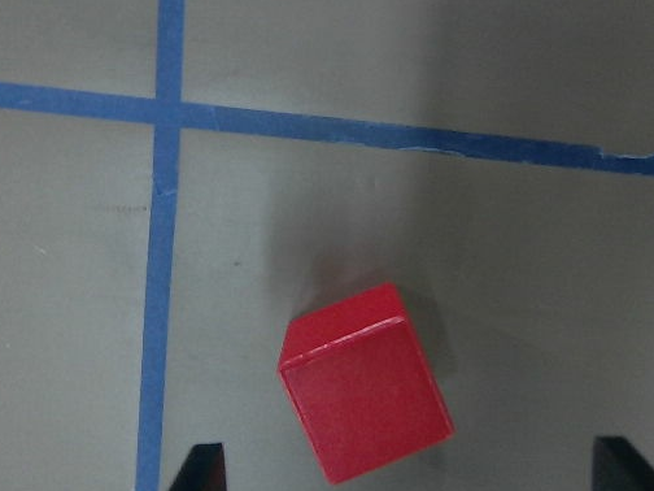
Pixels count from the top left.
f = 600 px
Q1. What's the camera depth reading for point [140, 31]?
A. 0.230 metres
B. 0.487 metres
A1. A. 0.230 metres

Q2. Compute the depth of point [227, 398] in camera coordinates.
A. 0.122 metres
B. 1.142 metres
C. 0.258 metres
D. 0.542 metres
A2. C. 0.258 metres

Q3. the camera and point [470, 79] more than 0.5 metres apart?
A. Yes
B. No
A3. B. No

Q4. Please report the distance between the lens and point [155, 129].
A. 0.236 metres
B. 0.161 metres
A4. A. 0.236 metres

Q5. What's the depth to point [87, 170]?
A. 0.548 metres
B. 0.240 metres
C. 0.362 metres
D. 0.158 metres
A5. B. 0.240 metres

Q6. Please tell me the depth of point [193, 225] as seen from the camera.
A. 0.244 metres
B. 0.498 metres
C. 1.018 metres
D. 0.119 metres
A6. A. 0.244 metres

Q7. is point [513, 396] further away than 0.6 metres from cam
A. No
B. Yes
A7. A. No

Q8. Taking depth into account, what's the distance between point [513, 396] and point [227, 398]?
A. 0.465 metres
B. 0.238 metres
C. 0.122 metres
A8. C. 0.122 metres

